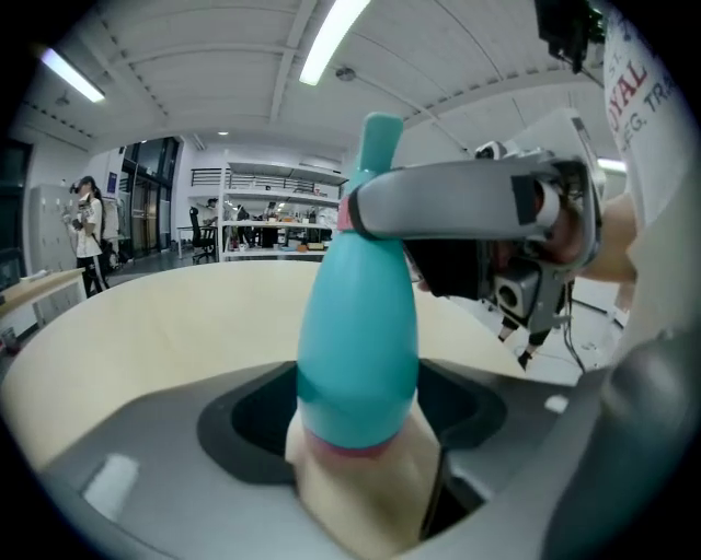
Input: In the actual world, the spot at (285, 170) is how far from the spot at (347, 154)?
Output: About 137.9 cm apart.
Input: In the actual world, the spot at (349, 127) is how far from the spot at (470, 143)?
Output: About 220.4 cm apart.
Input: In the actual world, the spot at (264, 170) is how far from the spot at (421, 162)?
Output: About 342.8 cm apart.
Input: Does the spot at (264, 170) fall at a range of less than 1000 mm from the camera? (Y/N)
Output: N
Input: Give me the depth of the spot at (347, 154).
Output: It's roughly 275.4 cm from the lens.
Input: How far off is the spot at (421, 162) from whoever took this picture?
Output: Maybe 331.3 cm.
